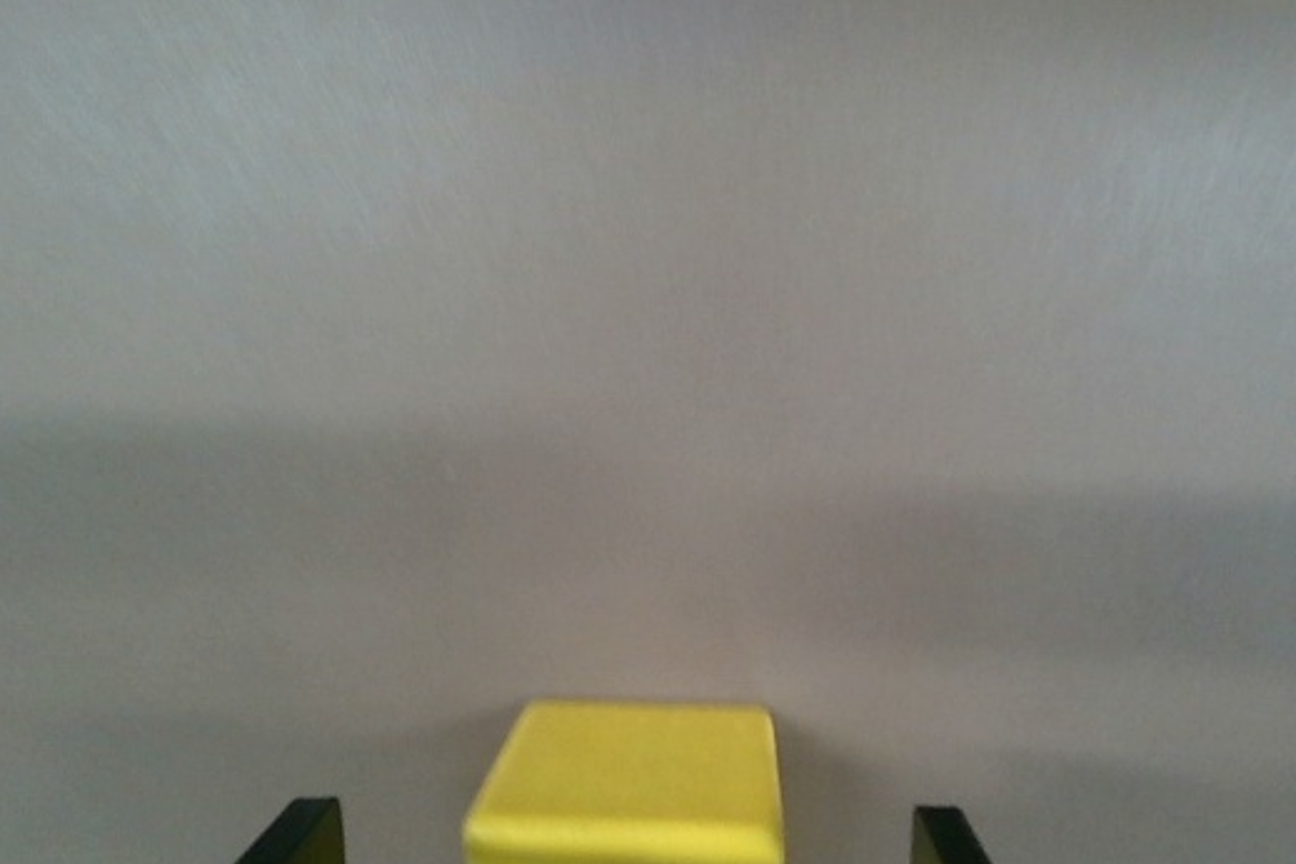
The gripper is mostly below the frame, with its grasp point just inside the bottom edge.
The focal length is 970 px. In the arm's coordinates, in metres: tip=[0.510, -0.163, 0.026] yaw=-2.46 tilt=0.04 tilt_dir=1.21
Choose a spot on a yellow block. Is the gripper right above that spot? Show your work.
Yellow block: at (625, 825)
Where the gripper would land: (636, 830)
Offset right in the image ~ -0.001 m
Offset up in the image ~ 0.007 m
Image right, in the arm's axes = (cos(yaw), sin(yaw)) = (cos(-2.46), sin(-2.46)) = (-0.777, -0.630)
Image up, in the arm's axes = (-sin(yaw), cos(yaw)) = (0.630, -0.777)
Move = offset right * image right + offset up * image up = -0.001 * (-0.777, -0.630) + 0.007 * (0.630, -0.777) = (0.005, -0.005) m
Goal = tip + move = (0.510, -0.163) + (0.005, -0.005) = (0.515, -0.168) m
Distance to move = sqrt(0.005**2 + (-0.005)**2) = 0.007 m
Lined up (within 0.02 m)? 0.007 < 0.02, so yes
